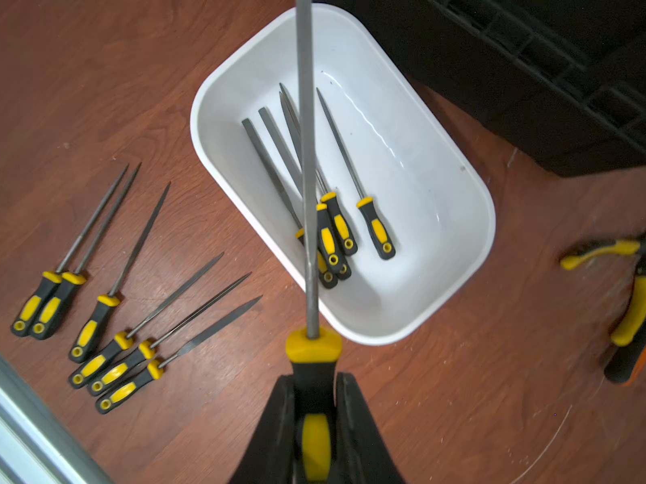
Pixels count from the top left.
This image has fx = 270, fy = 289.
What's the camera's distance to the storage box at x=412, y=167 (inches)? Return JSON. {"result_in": 11}
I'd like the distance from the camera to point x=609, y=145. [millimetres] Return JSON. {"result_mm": 210}
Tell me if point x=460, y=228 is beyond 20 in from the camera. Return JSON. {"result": false}
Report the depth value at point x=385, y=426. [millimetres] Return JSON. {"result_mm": 287}
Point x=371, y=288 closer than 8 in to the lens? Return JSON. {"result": false}
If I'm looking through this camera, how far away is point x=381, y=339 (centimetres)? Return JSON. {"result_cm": 21}
